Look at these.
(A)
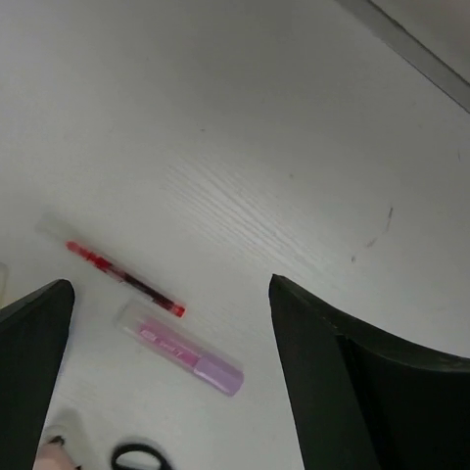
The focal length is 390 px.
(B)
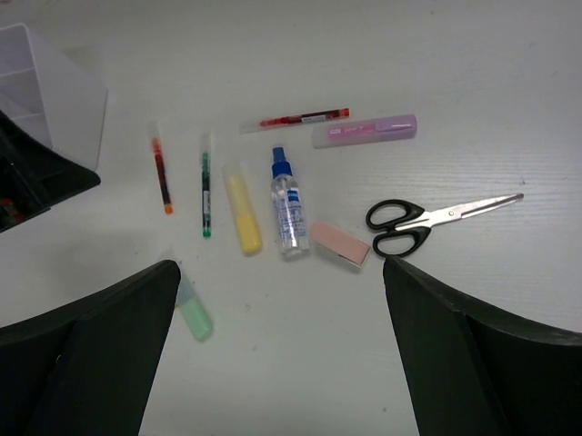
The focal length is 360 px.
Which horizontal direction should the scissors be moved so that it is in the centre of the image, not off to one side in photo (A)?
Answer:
Right.
